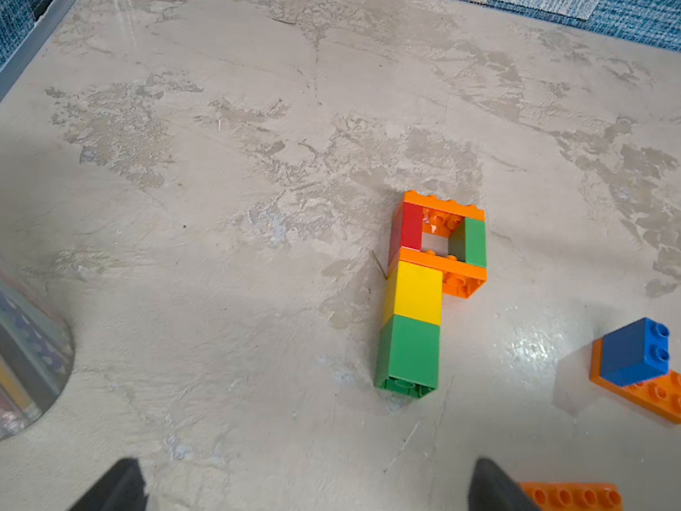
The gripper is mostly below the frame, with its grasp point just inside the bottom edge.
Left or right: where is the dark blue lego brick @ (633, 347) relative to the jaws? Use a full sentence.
Relative to the end effector, the dark blue lego brick @ (633, 347) falls on the right.

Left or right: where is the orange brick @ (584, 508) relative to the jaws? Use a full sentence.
Relative to the end effector, the orange brick @ (584, 508) falls on the right.

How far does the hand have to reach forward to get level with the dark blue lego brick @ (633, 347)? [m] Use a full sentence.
The forward offset of the dark blue lego brick @ (633, 347) from the gripper's fingertips along the approach axis is 0.153 metres.

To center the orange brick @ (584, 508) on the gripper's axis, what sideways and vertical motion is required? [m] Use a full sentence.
It's 0.169 metres to the right and 0.163 metres down in the gripper's frame.

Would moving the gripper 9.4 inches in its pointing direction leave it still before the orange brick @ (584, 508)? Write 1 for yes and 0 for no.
0

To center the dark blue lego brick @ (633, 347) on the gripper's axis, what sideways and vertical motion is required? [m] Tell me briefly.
Move 0.213 metres to the right and 0.091 metres down.

